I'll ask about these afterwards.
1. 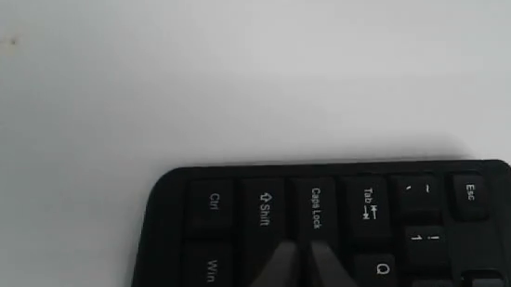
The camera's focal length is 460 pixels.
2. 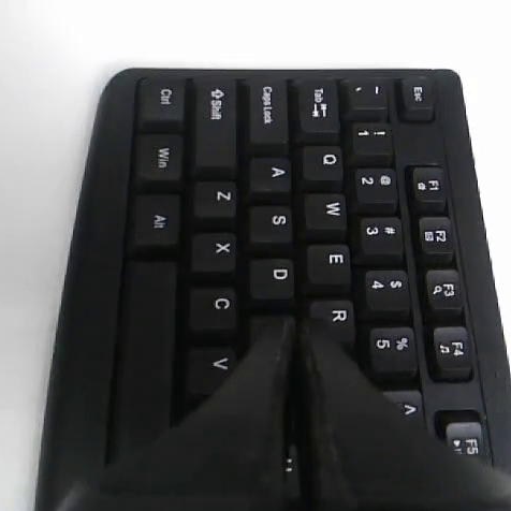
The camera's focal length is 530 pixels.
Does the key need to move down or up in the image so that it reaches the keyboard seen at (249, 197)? down
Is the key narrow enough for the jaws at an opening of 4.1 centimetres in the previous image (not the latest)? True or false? true
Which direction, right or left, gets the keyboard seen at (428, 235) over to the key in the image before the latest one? left
